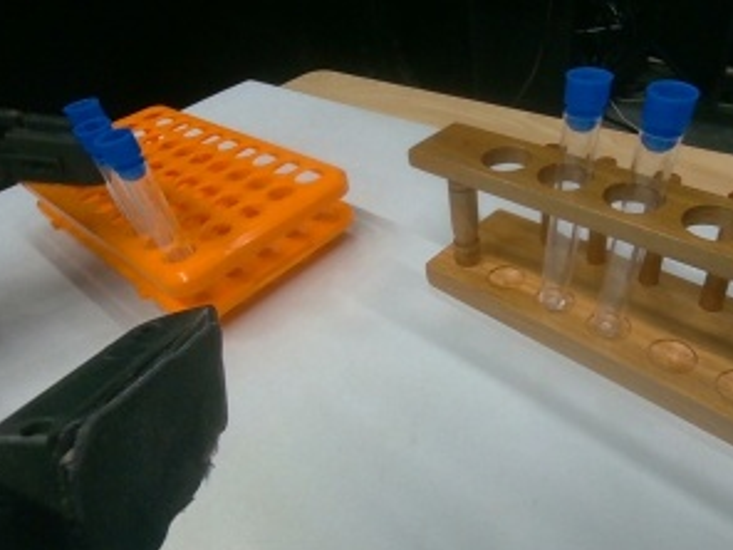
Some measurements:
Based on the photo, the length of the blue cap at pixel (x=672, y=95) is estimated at 0.9 in.
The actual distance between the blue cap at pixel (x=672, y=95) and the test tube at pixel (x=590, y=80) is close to 1.1 in.
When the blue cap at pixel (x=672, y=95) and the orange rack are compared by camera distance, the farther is the orange rack.
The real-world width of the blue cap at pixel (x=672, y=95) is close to 0.6 in.
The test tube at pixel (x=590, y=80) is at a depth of 7.5 in.
